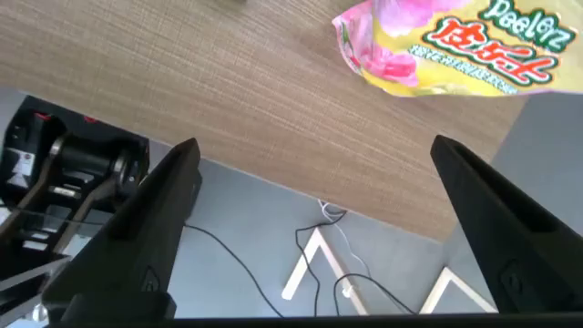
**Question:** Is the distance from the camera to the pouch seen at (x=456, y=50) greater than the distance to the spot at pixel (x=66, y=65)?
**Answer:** Nope.

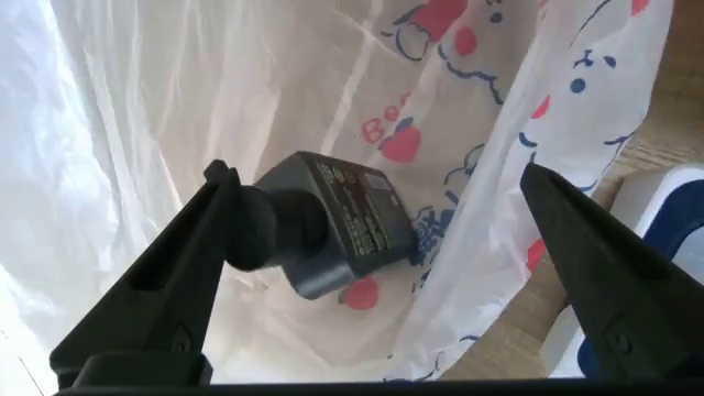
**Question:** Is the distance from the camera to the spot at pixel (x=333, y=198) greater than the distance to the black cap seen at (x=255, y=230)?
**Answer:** Yep.

